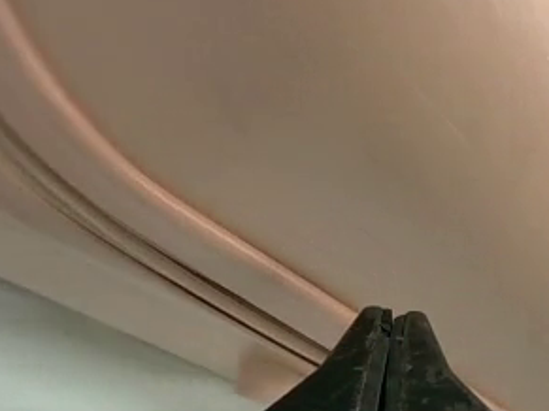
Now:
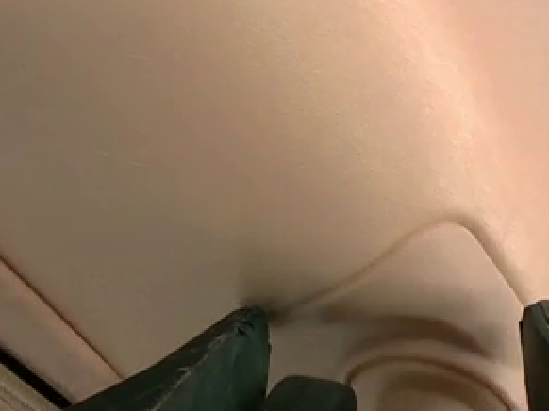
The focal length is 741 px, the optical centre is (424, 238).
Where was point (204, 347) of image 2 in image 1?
on the gripper
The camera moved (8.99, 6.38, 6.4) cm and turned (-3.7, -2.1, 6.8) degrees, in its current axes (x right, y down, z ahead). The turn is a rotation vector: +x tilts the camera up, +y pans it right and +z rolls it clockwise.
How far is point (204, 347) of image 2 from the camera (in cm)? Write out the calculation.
Same point in image 1: it moves with the camera, so can't triangulate
Estimated depth: about 11.7 cm
